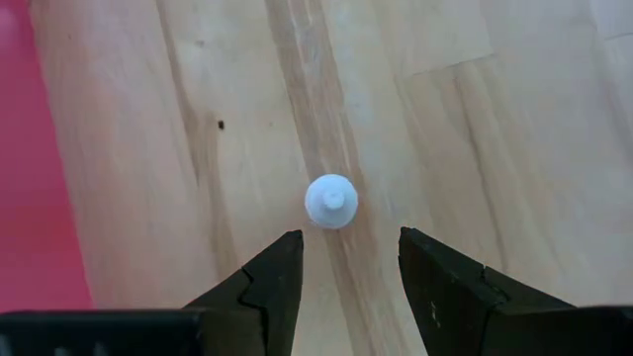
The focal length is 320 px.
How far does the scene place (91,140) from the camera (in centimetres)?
14.2

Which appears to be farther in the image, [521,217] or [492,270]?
[521,217]

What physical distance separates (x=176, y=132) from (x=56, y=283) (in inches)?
3.29

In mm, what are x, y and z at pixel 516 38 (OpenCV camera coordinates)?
(91, -66, 146)

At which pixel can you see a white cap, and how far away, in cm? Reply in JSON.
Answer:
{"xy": [331, 201], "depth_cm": 13.0}

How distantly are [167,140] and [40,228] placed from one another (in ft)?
0.222

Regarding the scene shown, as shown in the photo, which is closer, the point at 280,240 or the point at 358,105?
the point at 280,240

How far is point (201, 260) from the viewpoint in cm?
13.9

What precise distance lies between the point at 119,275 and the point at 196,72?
9.6 centimetres

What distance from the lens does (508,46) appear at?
0.145 m

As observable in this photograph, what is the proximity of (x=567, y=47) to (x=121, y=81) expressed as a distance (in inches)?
8.06

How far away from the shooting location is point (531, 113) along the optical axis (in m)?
0.143

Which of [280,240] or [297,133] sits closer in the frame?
[280,240]

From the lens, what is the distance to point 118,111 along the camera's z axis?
0.143 m

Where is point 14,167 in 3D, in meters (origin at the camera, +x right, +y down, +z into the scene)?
(-0.136, -0.006, 0.141)

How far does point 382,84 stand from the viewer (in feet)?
0.473

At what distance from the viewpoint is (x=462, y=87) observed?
144mm

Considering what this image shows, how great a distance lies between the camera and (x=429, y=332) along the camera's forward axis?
3.28 inches
